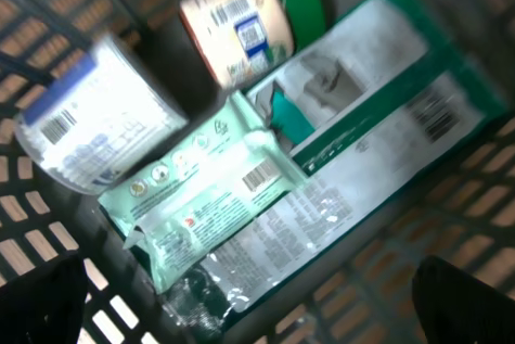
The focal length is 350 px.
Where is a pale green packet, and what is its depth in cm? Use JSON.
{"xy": [235, 187], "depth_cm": 25.1}
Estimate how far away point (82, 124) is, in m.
0.209
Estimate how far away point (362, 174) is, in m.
0.268
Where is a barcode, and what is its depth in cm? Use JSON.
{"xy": [433, 114], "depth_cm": 26.8}
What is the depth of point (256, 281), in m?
0.269
